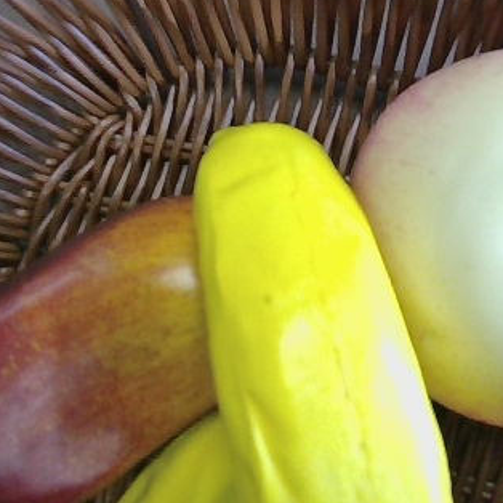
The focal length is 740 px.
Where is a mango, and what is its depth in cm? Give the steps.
Location: (31, 396)
Edges: (1, 285), (116, 479)
Span in the image = √((116 − 1)² + (479 − 285)²) = 226 px
Physical span ≈ 5.2 cm
Depth = focal length × physical span ÷ span in the image = 740 × 5.2 ÷ 226 = 17.0 cm
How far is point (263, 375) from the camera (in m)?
0.12
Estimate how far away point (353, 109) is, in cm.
20.7
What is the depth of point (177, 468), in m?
0.17
